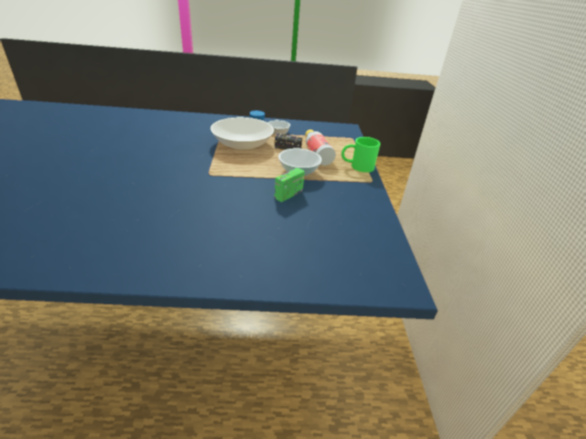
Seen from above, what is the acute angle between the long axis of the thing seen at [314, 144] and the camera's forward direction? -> 18 deg
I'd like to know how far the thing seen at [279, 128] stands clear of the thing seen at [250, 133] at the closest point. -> 0.039 m
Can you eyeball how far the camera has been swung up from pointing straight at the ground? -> 55 deg
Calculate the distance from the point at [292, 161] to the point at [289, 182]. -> 0.176 m
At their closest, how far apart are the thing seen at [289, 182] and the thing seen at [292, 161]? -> 0.028 m
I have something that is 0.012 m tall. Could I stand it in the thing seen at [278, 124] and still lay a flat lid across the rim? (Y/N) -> Y
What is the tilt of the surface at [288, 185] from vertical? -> 1 deg
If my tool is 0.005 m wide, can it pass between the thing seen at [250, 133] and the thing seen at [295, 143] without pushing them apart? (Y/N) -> Y
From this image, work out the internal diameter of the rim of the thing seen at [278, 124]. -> 0.070 m
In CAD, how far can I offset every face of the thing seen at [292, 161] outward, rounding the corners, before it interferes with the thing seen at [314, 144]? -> 0.010 m
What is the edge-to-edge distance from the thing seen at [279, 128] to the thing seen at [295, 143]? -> 0.066 m
